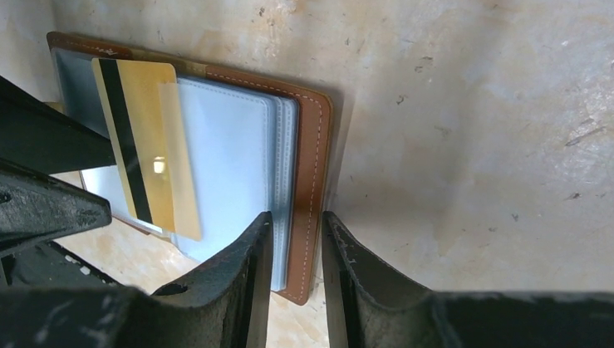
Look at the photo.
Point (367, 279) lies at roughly 3.2 inches from the camera.
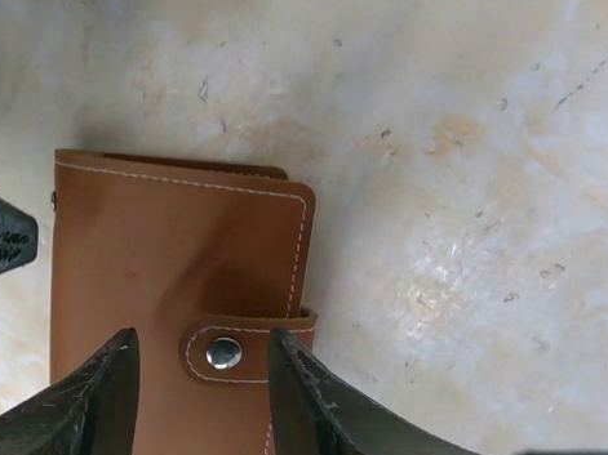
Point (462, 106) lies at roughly 6.5 inches from the camera.
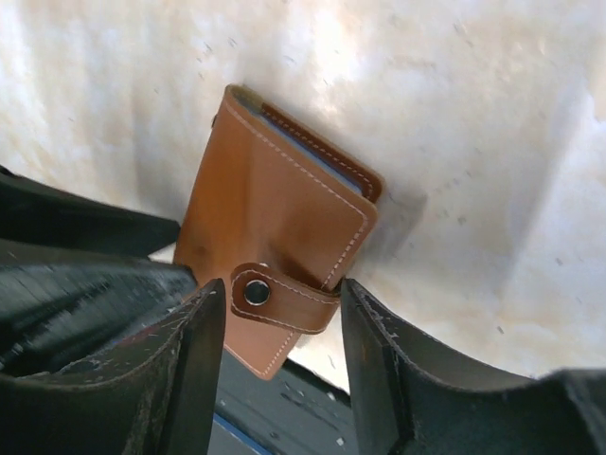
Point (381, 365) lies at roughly 3.4 inches from the camera.
